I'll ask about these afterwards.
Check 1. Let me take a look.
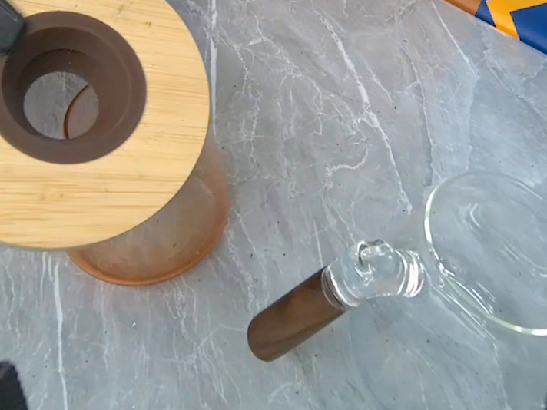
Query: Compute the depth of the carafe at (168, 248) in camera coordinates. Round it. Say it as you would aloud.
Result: Thirty-four centimetres.
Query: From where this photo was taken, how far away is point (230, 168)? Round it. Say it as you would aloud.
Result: Thirty-eight centimetres.
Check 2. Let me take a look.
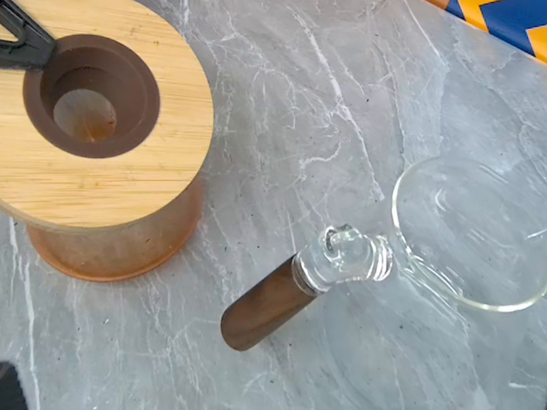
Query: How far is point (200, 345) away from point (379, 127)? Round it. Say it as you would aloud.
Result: Twenty-one centimetres.
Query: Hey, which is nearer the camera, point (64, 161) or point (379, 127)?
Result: Point (64, 161).
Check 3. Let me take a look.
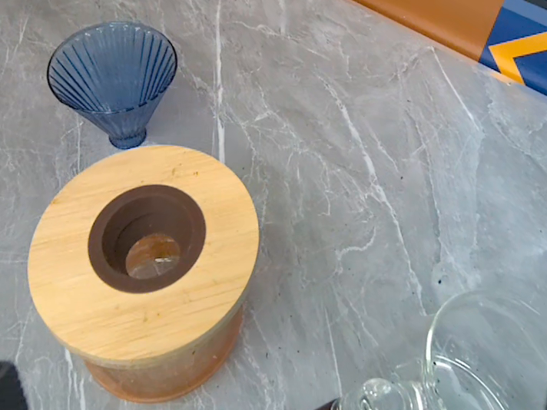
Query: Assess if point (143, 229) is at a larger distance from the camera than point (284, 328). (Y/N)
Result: N.
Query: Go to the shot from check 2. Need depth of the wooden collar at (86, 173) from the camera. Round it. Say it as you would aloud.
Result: Twenty-four centimetres.
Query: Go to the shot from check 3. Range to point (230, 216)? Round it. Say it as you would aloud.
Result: Thirty centimetres.
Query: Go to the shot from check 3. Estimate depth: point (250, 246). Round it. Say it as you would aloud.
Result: Twenty-nine centimetres.
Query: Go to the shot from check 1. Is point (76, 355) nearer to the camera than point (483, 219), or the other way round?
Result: Point (76, 355).
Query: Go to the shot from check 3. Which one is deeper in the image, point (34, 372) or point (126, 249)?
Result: Point (34, 372).
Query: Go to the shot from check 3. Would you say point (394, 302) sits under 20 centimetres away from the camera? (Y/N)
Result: N.
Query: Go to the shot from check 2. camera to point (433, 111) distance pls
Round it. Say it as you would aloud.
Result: Forty-four centimetres.
